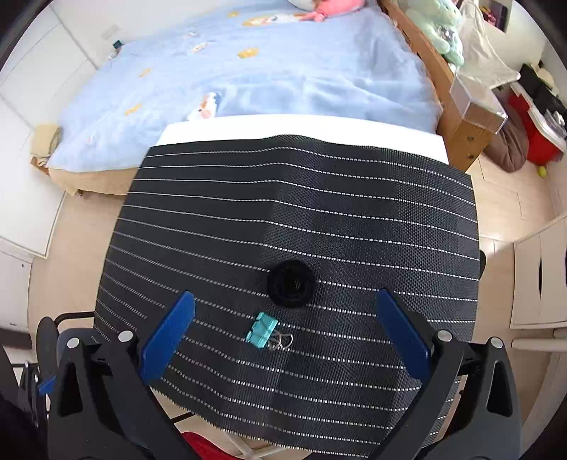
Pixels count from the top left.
- In three-dimensional space, how far apart are point column 279, row 237 and point column 123, row 359?
- around 148 millimetres
- Say the depth of point column 123, row 359.
- around 49 millimetres
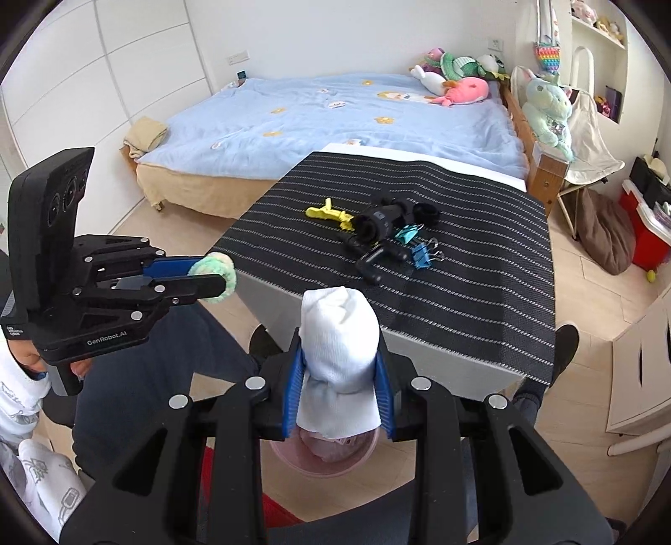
- In three-dimensional space, how far apart are point column 343, row 305 and point column 500, row 278?
- around 215 millimetres
- Say the depth of point column 473, row 237.
- around 273 millimetres
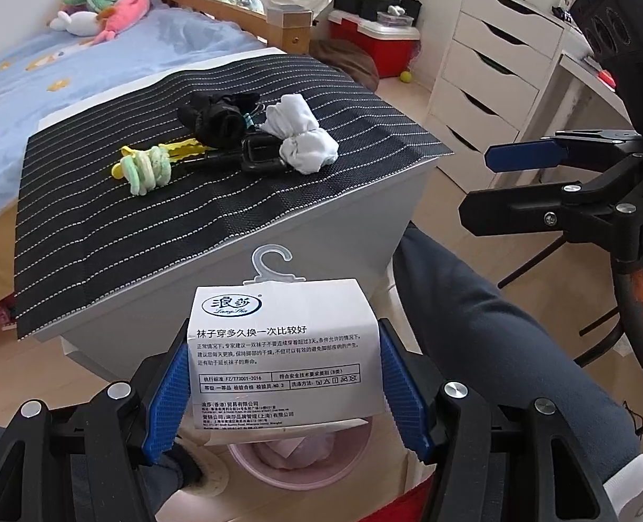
- In three-dimensional space, how far apart are point column 168, row 102 and point column 433, row 30?
- around 1596 millimetres
- Say the depth of point column 354, row 323.
- around 108 millimetres
